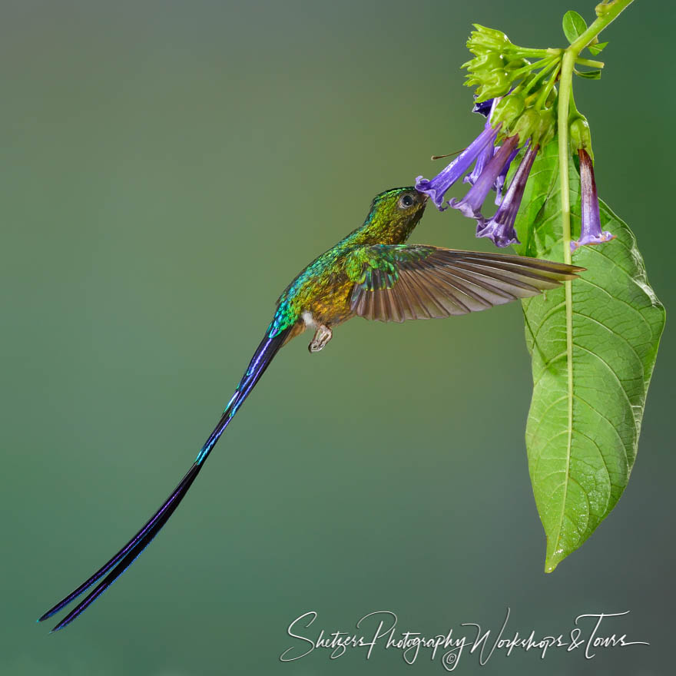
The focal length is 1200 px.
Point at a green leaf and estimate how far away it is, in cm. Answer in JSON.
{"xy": [592, 370], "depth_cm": 37.3}
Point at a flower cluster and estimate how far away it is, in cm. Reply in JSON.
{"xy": [512, 139], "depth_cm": 36.6}
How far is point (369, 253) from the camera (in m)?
0.39
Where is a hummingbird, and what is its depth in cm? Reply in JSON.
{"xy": [341, 298], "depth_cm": 40.1}
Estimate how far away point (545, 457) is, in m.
0.37
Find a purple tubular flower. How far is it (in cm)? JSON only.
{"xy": [509, 206], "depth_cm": 36.9}
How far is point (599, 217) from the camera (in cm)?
36.6
